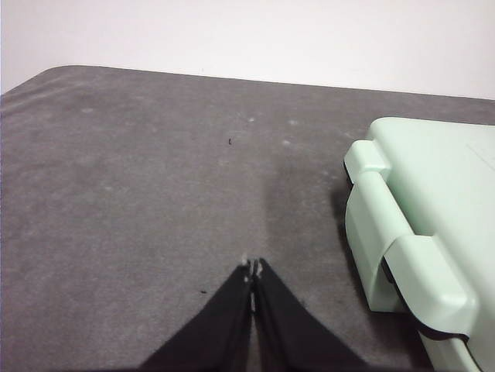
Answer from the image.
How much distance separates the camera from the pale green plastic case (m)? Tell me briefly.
Approximately 0.230 m.
